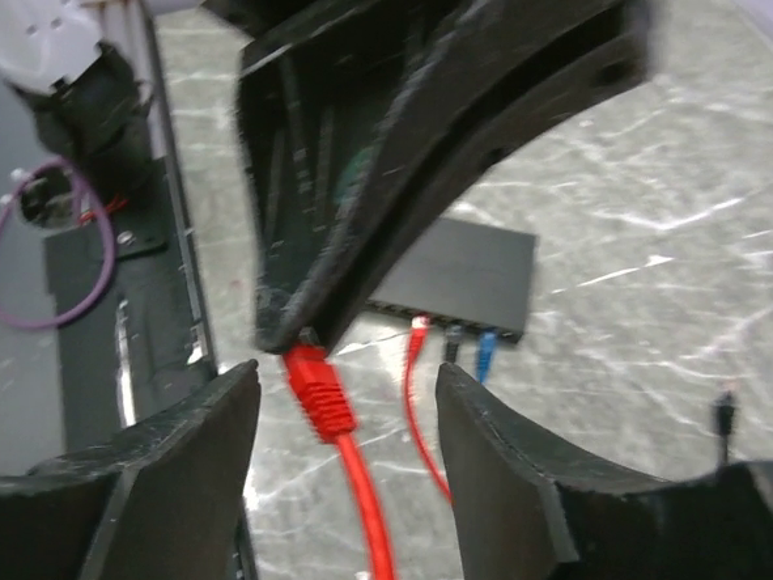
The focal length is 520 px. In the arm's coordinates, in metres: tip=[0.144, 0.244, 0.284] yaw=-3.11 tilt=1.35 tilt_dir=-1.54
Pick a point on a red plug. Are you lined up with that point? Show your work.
Red plug: at (322, 393)
Spot straight below the gripper: (345, 375)
Gap right in the picture: about -0.005 m
Gap up in the picture: about -0.008 m
Picture right, in the arm's axes = (cos(yaw), sin(yaw)) = (cos(-3.11), sin(-3.11)) = (-1.000, -0.032)
Picture up, in the arm's axes = (-sin(yaw), cos(yaw)) = (0.032, -1.000)
Move = gap right * picture right + gap up * picture up = -0.005 * (-1.000, -0.032) + (-0.008) * (0.032, -1.000) = (0.005, 0.008) m
New position = tip + move = (0.144, 0.244) + (0.005, 0.008) = (0.149, 0.252) m
Distance to move = sqrt(0.005^2 + 0.008^2) = 0.009 m
Lined up (within 0.02 m)? 0.009 < 0.02, so yes
